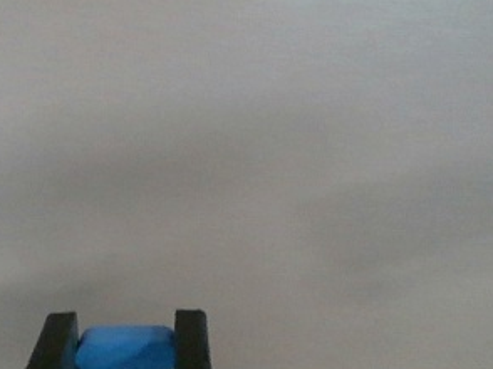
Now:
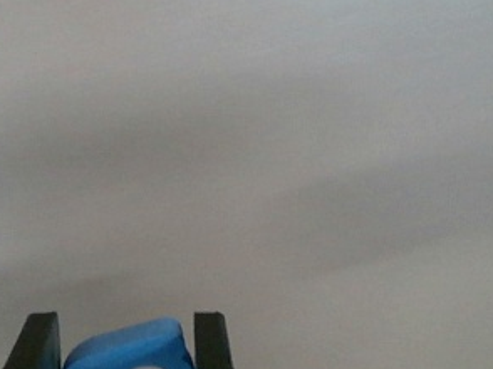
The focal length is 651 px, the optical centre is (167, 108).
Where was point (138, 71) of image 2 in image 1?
[240, 35]
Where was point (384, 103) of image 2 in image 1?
[487, 65]
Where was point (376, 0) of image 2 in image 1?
out of view
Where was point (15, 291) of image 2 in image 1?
[114, 255]
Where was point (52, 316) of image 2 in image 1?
on the gripper
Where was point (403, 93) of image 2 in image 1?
out of view
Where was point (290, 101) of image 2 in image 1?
[392, 64]
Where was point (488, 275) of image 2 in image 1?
out of view
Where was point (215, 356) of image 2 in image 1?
on the gripper
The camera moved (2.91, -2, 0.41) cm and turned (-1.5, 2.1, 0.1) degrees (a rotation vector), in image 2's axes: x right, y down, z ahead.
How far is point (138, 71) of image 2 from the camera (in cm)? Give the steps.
Match in image 1: (240, 35)
Lens distortion: small
Corrected for the turn = (240, 35) rotated by (1.5, -2.1, -0.1) degrees = (216, 18)
Disparity in x = 216 - 138 = 78 px
Pixels from centre = 216 - 167 = 49 px
Depth = (focal length * move right - pixels from centre * move ahead) / disparity = (651 * 2.91 - 49 * 0.41) / 78 = (1894.41 - 20.09) / 78 = 1874.32 / 78 = 24.0 cm
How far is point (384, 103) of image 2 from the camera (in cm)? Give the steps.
Match in image 1: (487, 65)
Lens distortion: small
Corrected for the turn = (487, 65) rotated by (1.5, -2.1, -0.1) degrees = (458, 48)
Disparity in x = 458 - 384 = 74 px
Pixels from centre = 458 - 167 = 291 px
Depth = (focal length * move right - pixels from centre * move ahead) / disparity = (651 * 2.91 - 291 * 0.41) / 74 = (1894.41 - 119.31) / 74 = 1775.1 / 74 = 24.0 cm
